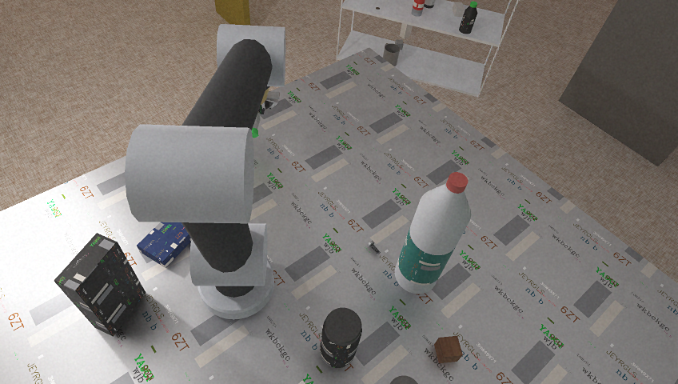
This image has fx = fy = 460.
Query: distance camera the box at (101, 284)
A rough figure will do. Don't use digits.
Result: twenty-nine inches
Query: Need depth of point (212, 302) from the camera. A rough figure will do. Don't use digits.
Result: thirty-four inches
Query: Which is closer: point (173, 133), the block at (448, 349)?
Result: point (173, 133)
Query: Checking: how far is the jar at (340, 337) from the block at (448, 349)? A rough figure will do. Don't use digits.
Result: nine inches
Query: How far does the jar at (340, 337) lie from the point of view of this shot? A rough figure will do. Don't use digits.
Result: twenty-nine inches
